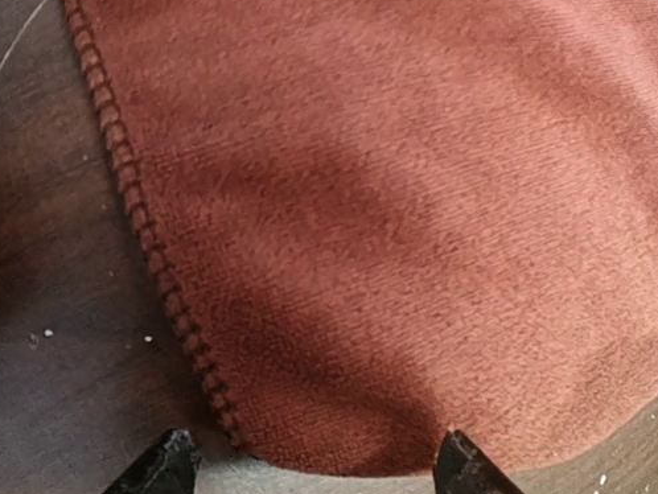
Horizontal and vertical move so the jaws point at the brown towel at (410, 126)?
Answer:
That's 2.2 cm to the right and 6.7 cm up.
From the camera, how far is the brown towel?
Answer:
Estimated at 10.0 cm.
